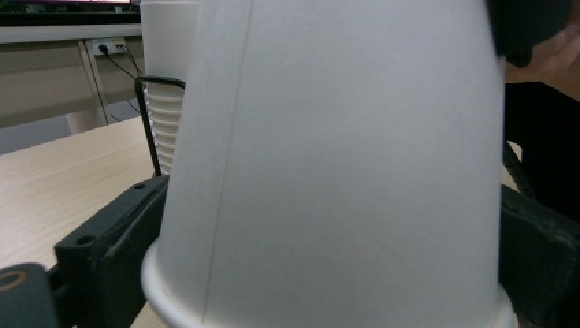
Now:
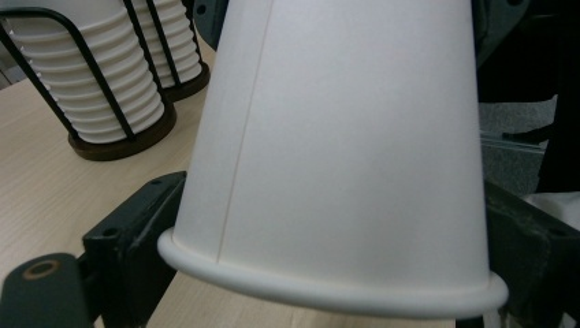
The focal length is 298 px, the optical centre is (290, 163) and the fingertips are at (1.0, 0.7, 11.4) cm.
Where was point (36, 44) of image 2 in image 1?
[160, 102]
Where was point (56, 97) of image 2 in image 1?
[157, 143]
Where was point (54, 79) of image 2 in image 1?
[162, 130]
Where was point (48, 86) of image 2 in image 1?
[154, 133]
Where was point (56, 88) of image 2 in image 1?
[160, 136]
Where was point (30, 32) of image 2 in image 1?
[160, 93]
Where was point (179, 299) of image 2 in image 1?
out of view
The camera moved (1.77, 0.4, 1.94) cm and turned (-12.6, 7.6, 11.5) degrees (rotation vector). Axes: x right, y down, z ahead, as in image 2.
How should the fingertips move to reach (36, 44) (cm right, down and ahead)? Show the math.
Match in image 1: (160, 102)
Lens distortion: small
Corrected for the turn = (160, 102) rotated by (12.6, -7.6, -11.5) degrees = (81, 58)
Parallax in x = 81 − 36 = 45 px
Pixels from centre = 81 − 290 = -209 px
Depth = (focal length × move right − pixels from centre × move ahead) ÷ parallax = (298 × 1.77 − (-209) × 1.94) ÷ 45 = (527.46 − (-405.46)) ÷ 45 = 932.92 ÷ 45 = 20.7 cm
Right of the camera ≈ -17.9 cm
Down from the camera ≈ -8.4 cm
Offset = (right, down, depth) − fingertips = (-17.9, -8.4, 20.7) − (1.0, 0.7, 11.4) = (-18.9, -9.1, 9.3) cm
Would closing now pinch that exact spot? no
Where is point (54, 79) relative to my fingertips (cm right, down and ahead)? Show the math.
Match in image 1: (162, 130)
Lens distortion: small
Corrected for the turn = (162, 130) rotated by (12.6, -7.6, -11.5) degrees = (94, 91)
Parallax in x = 94 − 54 = 40 px
Pixels from centre = 94 − 290 = -196 px
Depth = (focal length × move right − pixels from centre × move ahead) ÷ parallax = (298 × 1.77 − (-196) × 1.94) ÷ 40 = (527.46 − (-380.24)) ÷ 40 = 907.7 ÷ 40 = 22.7 cm
Right of the camera ≈ -18.2 cm
Down from the camera ≈ -6.5 cm
Offset = (right, down, depth) − fingertips = (-18.2, -6.5, 22.7) − (1.0, 0.7, 11.4) = (-19.2, -7.2, 11.3) cm
Would closing now pinch that exact spot? no
